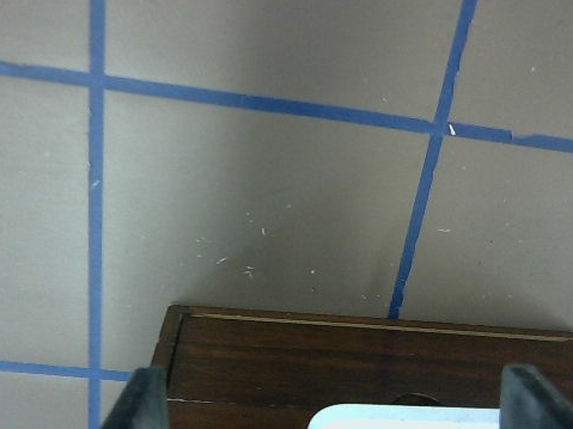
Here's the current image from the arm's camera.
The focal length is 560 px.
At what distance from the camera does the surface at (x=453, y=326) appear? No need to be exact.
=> Approximately 45 cm.
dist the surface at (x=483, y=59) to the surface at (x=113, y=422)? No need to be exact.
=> I'd say 36 cm.
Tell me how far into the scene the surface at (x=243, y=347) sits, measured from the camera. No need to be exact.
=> Looks like 39 cm.
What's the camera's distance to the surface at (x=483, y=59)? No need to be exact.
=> Somewhere near 39 cm.
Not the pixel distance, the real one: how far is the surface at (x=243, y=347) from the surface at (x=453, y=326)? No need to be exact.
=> Roughly 18 cm in a straight line.
